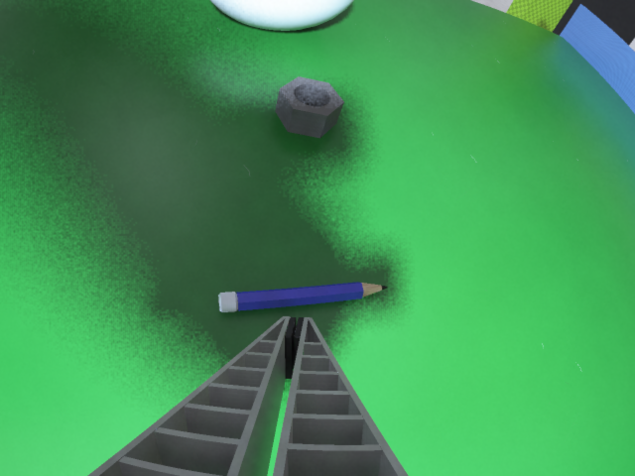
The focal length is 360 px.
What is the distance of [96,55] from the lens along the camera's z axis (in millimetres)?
241

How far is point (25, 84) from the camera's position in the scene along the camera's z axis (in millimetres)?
208

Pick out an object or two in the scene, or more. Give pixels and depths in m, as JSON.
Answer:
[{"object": "nut", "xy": [307, 115], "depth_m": 0.222}, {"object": "pencil", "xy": [295, 296], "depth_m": 0.167}]

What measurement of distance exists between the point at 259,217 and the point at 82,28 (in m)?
0.279

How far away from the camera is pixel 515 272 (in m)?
0.219

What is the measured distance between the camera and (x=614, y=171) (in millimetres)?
355

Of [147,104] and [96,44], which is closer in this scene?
[147,104]

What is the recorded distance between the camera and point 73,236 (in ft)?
0.534

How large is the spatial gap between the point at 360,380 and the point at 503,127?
11.14 inches

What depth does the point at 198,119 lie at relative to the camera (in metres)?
0.224

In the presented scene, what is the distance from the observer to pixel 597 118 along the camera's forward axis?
43.5 cm

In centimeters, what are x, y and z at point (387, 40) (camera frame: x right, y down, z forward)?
(7.4, -21.4, 34.9)

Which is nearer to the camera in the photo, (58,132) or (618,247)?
(58,132)

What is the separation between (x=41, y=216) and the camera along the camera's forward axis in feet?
0.533

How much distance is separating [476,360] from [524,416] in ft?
0.154

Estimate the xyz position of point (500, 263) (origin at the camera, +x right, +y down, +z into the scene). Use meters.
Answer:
(0.121, 0.017, 0.220)

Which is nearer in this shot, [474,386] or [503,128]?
[474,386]

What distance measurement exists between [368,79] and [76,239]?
0.837 feet
